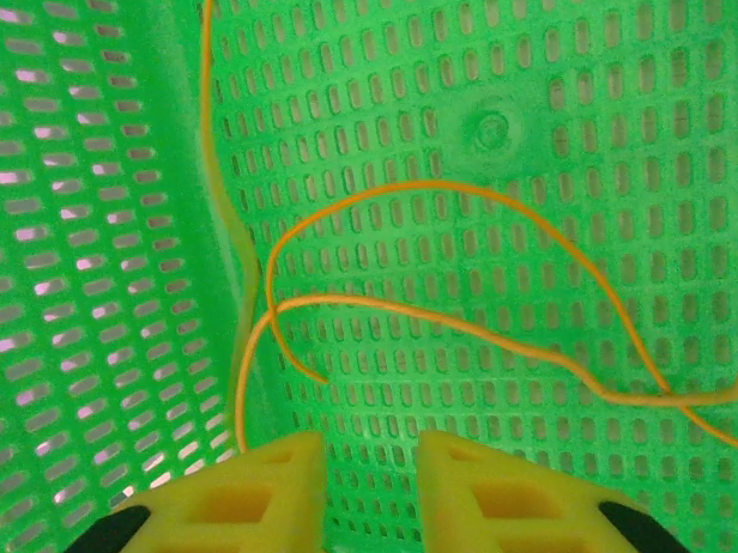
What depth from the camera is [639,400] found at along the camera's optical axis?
126 mm

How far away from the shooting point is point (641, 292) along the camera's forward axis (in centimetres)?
12.3

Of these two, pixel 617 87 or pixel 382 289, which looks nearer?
pixel 617 87

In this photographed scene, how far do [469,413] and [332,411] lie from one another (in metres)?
0.048

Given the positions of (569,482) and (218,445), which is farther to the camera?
(218,445)

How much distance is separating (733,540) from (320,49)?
18.1 centimetres

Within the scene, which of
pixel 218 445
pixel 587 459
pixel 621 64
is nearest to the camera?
pixel 621 64

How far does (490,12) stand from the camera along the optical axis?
0.388ft

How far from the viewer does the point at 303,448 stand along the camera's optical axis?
8.2 centimetres

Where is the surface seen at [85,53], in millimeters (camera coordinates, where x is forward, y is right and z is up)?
(130, -80, 63)

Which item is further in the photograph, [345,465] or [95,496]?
[345,465]

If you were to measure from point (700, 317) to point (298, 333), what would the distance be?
4.61 inches

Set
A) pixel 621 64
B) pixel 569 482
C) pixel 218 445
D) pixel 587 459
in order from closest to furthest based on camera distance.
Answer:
pixel 569 482 < pixel 621 64 < pixel 587 459 < pixel 218 445

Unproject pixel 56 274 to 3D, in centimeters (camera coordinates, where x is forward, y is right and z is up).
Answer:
(12.2, -8.2, 0.0)

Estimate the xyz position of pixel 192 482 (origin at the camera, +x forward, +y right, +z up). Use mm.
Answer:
(70, -27, -31)

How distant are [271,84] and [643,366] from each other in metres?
0.134

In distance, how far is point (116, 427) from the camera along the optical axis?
0.440ft

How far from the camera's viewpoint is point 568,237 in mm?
126

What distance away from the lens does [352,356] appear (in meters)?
0.157

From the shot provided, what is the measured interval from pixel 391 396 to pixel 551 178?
8.4 centimetres

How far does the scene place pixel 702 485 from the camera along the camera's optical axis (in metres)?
0.131

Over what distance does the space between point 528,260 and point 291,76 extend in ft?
0.287

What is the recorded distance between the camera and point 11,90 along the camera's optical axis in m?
0.115
